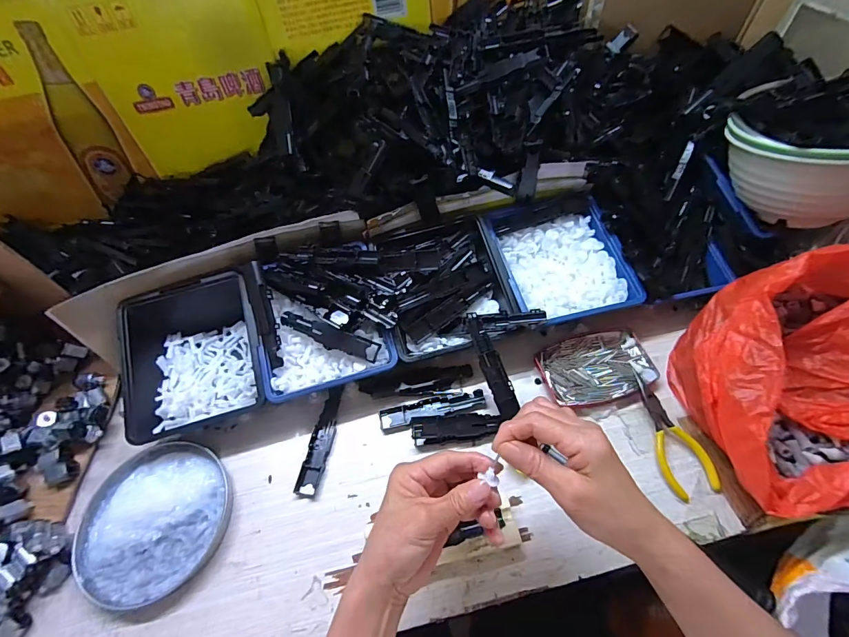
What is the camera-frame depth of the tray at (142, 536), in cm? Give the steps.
Edge pixels: (82, 593), (218, 457)
Actual span across the view ≈ 19.3 cm
Apparent span = √((218 - 82)² + (593 - 457)²) = 192 px
Focal length ≈ 390 px
Depth = focal length × actual span / apparent span = 390 × 19.3 / 192 = 39.2 cm
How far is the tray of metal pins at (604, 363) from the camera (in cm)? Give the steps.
Edge pixels: (545, 384), (645, 352)
Actual span across the view ≈ 12.2 cm
Apparent span = √((645 - 545)² + (384 - 352)²) = 105 px
Depth = focal length × actual span / apparent span = 390 × 12.2 / 105 = 45.3 cm
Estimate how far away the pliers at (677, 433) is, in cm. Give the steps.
Edge pixels: (631, 364), (721, 491)
Actual span across the view ≈ 16.1 cm
Apparent span = √((721 - 631)² + (491 - 364)²) = 156 px
Depth = focal length × actual span / apparent span = 390 × 16.1 / 156 = 40.3 cm
